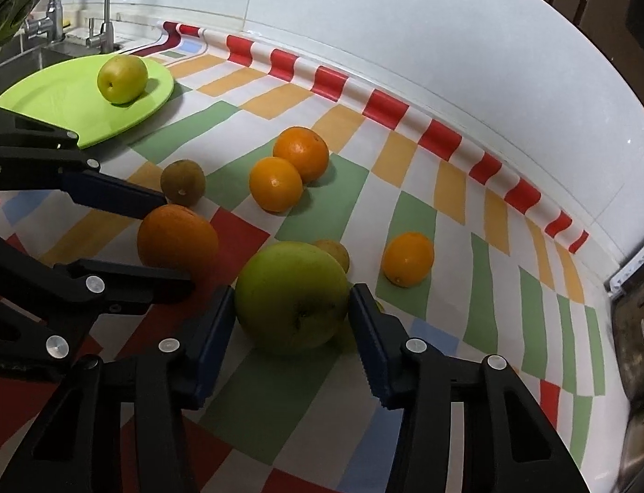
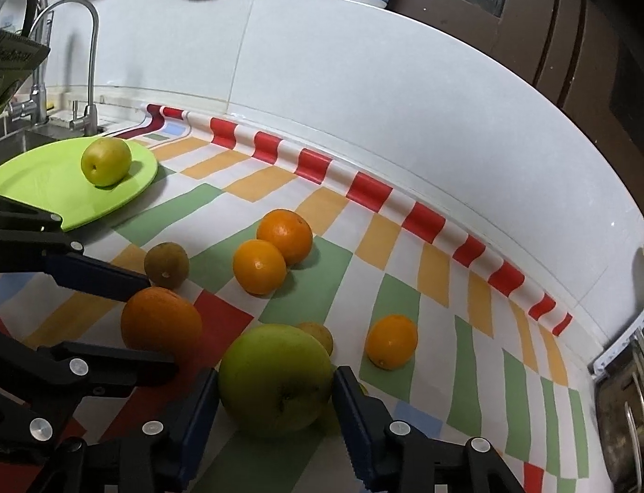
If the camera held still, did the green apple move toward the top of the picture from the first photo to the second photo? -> no
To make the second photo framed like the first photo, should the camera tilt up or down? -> down
